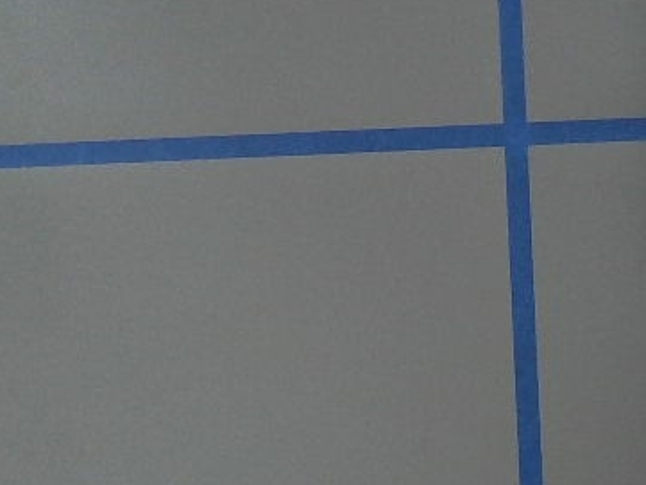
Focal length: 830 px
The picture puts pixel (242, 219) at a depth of 14.4 inches.
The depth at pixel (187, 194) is 14.5 inches.
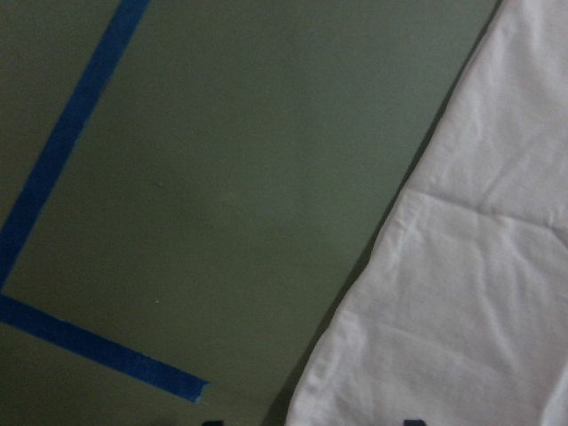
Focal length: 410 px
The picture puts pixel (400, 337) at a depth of 7.2 inches.
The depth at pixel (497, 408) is 7.4 inches.
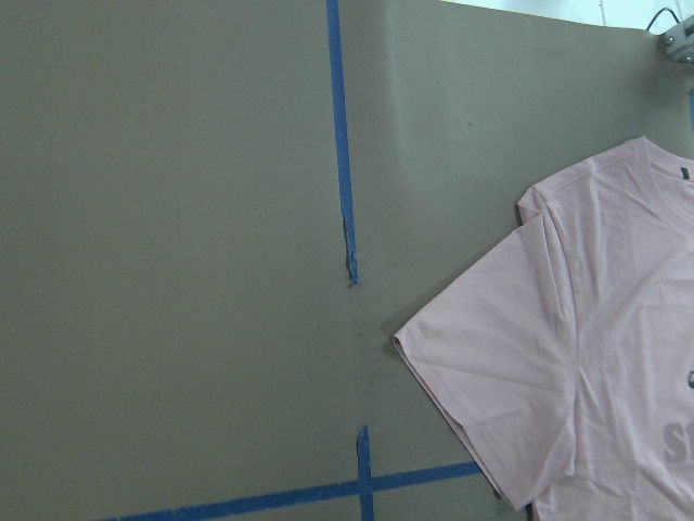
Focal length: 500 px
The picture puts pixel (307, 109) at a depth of 15.9 inches.
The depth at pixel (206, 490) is 13.4 inches.
